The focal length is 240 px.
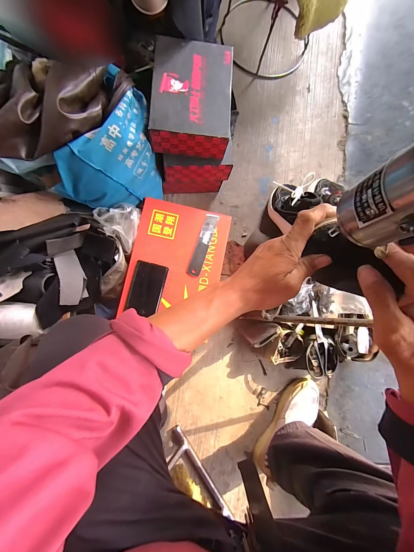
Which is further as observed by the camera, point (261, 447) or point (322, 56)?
point (322, 56)

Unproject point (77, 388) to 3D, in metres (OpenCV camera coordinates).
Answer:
(-0.107, 0.092, 0.201)

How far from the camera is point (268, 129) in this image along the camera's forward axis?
2.435 feet

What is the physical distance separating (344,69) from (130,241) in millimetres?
840

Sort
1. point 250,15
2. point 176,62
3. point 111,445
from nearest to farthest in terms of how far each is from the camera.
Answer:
point 111,445 → point 176,62 → point 250,15

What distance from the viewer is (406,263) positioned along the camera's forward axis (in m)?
0.228

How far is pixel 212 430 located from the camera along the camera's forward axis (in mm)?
644

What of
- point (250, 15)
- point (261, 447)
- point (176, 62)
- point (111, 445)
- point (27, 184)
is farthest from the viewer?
point (250, 15)

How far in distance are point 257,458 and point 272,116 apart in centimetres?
96.1

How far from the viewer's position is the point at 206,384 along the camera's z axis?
2.171 ft

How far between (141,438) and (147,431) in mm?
15

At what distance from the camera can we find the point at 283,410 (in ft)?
2.120

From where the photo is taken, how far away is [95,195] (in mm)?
520

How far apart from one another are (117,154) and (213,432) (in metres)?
0.697

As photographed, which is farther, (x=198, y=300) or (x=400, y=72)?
(x=400, y=72)

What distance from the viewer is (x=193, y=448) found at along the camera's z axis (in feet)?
2.066

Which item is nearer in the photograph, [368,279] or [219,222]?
[368,279]

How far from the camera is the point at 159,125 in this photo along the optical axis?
1.562 ft

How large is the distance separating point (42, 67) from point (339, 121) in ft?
2.541

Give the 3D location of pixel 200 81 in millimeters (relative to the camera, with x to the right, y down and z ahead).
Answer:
(-14, -395, 498)

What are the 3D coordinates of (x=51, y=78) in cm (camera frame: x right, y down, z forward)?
(-26.2, -33.4, 41.4)

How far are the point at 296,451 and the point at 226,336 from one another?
291mm

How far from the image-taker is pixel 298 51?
747 millimetres
